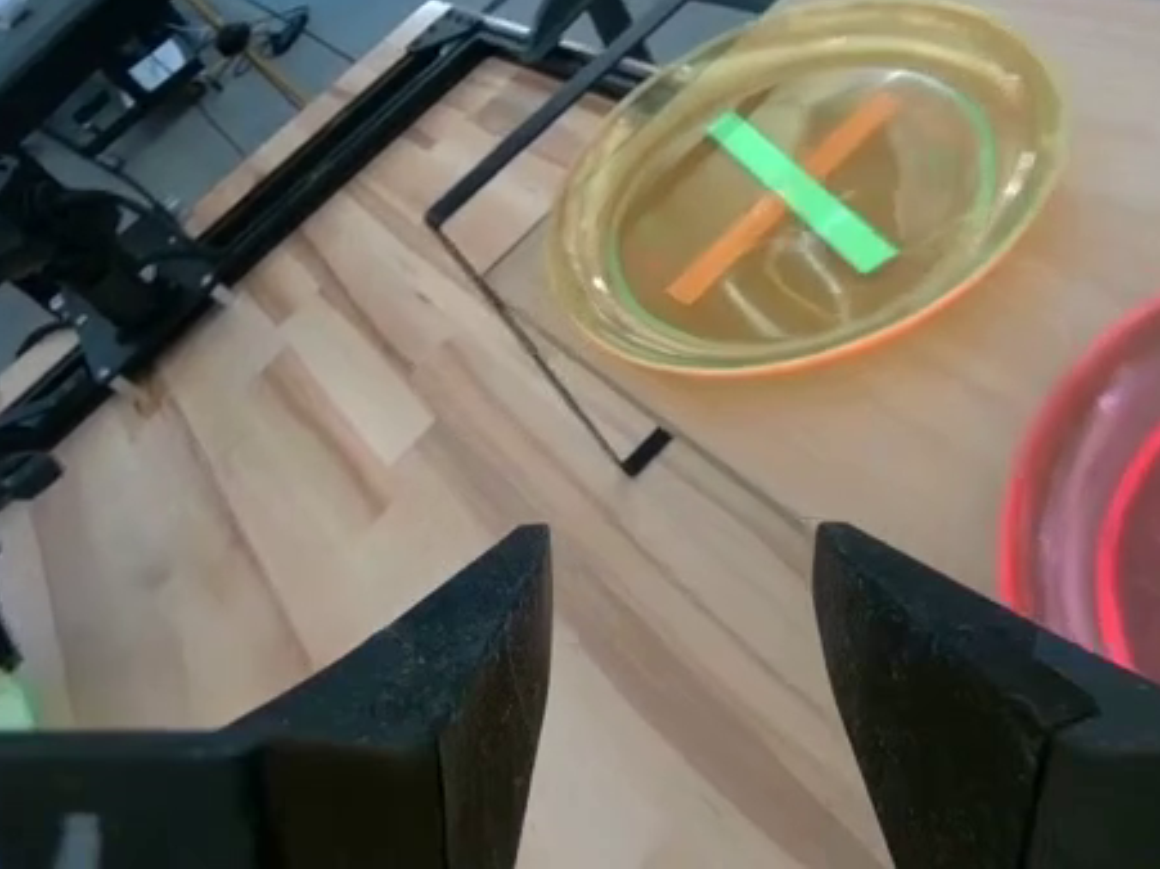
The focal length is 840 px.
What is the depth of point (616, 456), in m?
0.42
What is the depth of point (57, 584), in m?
0.56
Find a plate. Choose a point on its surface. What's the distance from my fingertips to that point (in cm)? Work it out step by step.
Where the fingertips would meet: at (694, 556), depth ≈ 10.9 cm
Plate: at (811, 178), depth ≈ 26.2 cm
Forward = object depth - fingertip depth = 26.2 - 10.9 = 15.3 cm
Right of the fingertips ≈ 5.2 cm
Down from the fingertips ≈ -9.3 cm
Distance = sqrt(forward^2 + right^2 + down^2) = sqrt(15.3^2 + 5.2^2 + (-9.3)^2) = 18.6 cm
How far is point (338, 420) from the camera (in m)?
0.54
